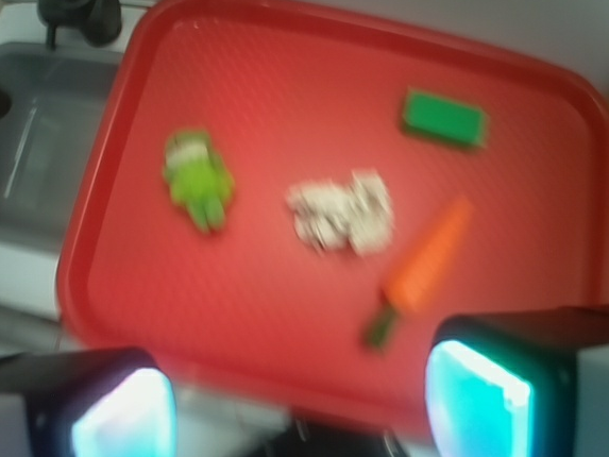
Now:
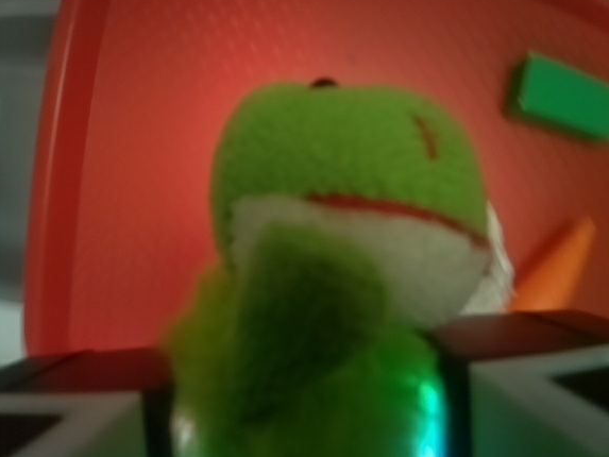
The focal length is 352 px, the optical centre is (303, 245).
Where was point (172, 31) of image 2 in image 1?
[187, 89]
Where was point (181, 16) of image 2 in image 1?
[193, 81]
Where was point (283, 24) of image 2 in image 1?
[254, 85]
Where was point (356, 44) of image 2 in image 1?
[299, 95]
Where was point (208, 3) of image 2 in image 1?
[210, 74]
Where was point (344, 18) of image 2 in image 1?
[292, 81]
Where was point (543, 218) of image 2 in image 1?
[434, 201]
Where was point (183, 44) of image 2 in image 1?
[193, 97]
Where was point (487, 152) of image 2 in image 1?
[388, 158]
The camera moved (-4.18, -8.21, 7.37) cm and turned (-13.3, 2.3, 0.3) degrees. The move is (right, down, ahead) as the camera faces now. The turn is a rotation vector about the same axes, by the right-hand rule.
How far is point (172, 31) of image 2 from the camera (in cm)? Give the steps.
In image 1: (187, 89)
Lens distortion: too large to triangulate
Estimated depth ≈ 17.1 cm
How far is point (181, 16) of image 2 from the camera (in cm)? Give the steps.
In image 1: (193, 81)
Lens distortion: too large to triangulate
Estimated depth ≈ 17.0 cm
